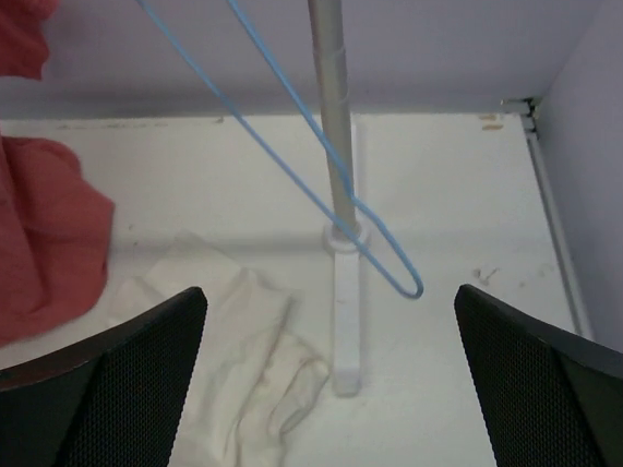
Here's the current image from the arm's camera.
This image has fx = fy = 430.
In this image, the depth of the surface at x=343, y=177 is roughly 402 millimetres.
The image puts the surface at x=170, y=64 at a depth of 617 millimetres.
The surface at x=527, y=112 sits 612 millimetres from the camera.
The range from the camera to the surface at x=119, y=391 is 93 millimetres.
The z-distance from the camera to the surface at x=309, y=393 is 465 millimetres.
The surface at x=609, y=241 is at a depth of 509 millimetres.
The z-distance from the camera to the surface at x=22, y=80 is 648 millimetres.
